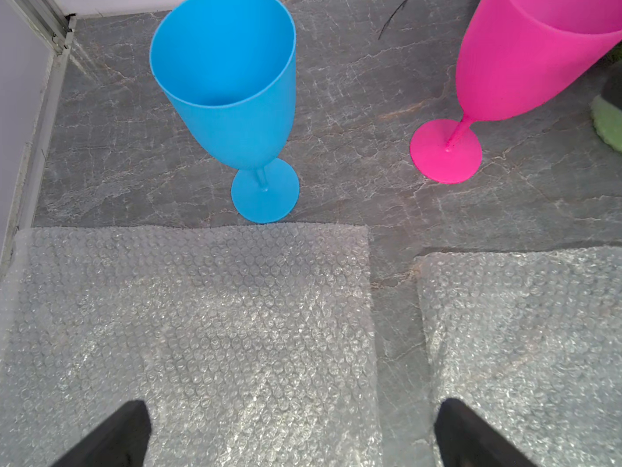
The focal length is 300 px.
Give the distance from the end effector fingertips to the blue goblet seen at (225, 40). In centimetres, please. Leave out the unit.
22
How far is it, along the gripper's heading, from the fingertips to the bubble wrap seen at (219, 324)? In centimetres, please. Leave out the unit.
16
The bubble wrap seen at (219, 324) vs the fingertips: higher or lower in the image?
higher
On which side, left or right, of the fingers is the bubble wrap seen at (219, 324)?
left
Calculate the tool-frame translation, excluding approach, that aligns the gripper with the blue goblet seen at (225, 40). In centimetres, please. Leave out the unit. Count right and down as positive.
-4, -12
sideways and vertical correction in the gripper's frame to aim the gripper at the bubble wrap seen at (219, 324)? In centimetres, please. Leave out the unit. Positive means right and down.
-6, 10
